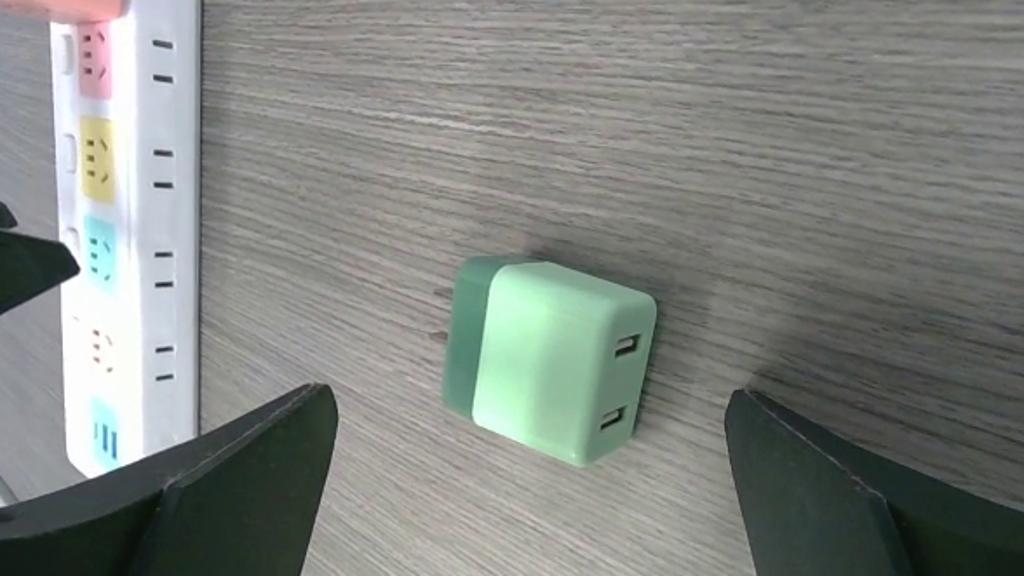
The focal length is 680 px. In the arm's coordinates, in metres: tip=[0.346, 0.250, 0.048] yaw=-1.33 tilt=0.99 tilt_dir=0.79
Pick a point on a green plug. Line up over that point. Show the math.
Green plug: pixel (549, 341)
Spot straight below the gripper: (543, 402)
Offset right in the image ≈ 0.002 m
Offset up in the image ≈ 0.014 m
Image right, in the arm's axes = (cos(yaw), sin(yaw)) = (cos(-1.33), sin(-1.33)) = (0.238, -0.971)
Image up, in the arm's axes = (-sin(yaw), cos(yaw)) = (0.971, 0.238)
Move = offset right × image right + offset up × image up = 0.002 × (0.238, -0.971) + 0.014 × (0.971, 0.238) = (0.014, 0.001) m
New position = tip + move = (0.346, 0.250) + (0.014, 0.001) = (0.360, 0.251) m
Length of the move = √(0.014² + 0.001²) = 0.014 m
Lined up to begin with (within 0.02 m)? 0.014 < 0.02, so yes
